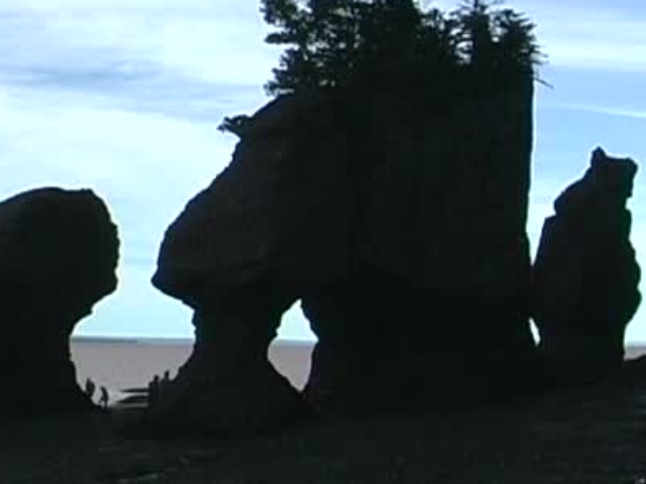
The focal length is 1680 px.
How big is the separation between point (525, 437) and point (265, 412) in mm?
6304

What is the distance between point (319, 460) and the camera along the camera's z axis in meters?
30.8

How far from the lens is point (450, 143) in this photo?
131ft

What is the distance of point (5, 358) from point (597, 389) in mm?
14832

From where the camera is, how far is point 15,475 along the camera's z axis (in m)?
31.3

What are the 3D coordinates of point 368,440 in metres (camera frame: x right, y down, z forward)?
(0.91, 3.94, 33.47)

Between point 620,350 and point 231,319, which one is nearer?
point 231,319

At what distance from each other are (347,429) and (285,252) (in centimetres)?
419

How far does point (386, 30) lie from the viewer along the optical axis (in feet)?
129

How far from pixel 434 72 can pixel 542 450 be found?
1237 centimetres

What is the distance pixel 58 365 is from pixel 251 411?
948 centimetres

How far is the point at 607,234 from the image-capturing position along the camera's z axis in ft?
152

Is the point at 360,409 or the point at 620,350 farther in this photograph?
the point at 620,350

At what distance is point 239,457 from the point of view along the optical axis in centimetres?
3217

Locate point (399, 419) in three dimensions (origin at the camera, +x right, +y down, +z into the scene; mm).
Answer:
(1700, 3929, 37405)

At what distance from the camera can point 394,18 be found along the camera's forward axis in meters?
39.5

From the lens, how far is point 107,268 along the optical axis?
147ft

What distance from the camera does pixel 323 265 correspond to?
38091 millimetres

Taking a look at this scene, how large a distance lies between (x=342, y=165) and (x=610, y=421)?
29.5ft

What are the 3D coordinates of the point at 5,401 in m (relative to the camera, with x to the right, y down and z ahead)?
(-7.95, 4.00, 42.03)

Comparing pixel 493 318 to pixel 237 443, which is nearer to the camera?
pixel 237 443
